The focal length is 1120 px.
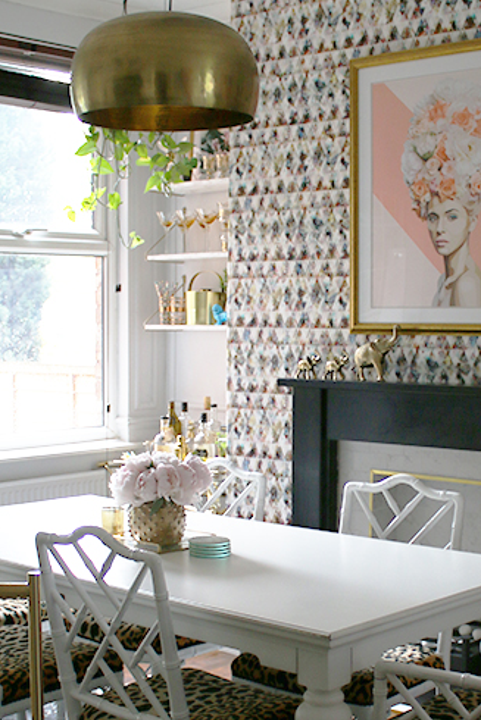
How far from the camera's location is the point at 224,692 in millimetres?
2855

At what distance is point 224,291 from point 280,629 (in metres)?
3.36

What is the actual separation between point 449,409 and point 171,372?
2257mm

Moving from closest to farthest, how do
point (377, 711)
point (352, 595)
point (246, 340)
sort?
1. point (377, 711)
2. point (352, 595)
3. point (246, 340)

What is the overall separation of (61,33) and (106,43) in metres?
3.16

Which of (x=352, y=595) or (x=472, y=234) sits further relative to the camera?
(x=472, y=234)

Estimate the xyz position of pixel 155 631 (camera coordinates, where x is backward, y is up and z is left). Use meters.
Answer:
(-2.58, -0.63, 0.20)

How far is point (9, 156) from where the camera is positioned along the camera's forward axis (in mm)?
5470

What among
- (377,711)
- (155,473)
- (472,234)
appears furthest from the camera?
(472,234)

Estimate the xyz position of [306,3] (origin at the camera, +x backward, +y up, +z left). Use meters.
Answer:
(-4.85, 1.49, -0.28)

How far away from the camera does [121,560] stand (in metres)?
3.16

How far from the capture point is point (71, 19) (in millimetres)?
5591

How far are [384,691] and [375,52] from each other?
3.02 m

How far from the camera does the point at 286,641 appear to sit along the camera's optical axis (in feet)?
8.01

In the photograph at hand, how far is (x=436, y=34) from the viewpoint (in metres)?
4.40

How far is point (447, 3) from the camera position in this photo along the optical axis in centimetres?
437

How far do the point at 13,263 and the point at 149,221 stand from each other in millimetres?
818

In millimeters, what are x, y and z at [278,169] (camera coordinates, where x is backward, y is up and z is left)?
(-5010, 828, -172)

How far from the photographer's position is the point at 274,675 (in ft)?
10.5

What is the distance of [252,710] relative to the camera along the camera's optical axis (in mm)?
2705

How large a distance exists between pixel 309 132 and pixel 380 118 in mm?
403

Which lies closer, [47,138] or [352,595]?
[352,595]

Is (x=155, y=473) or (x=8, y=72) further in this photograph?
(x=8, y=72)
